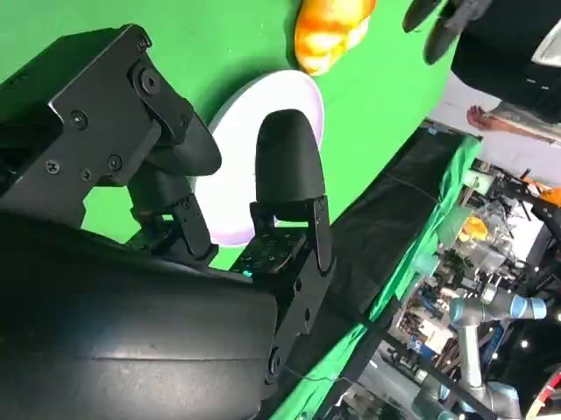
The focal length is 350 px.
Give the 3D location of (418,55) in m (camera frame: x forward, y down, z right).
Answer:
(0.616, -0.287, 0.249)

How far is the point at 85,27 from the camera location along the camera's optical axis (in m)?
0.201

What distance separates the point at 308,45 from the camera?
1.101 feet

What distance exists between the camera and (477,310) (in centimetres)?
110.1

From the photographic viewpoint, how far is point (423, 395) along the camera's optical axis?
3.771ft

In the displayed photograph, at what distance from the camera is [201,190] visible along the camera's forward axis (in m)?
0.338

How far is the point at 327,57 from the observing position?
35.4 cm

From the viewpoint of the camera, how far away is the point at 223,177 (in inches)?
14.15

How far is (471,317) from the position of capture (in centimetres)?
110.2

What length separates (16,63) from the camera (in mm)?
187
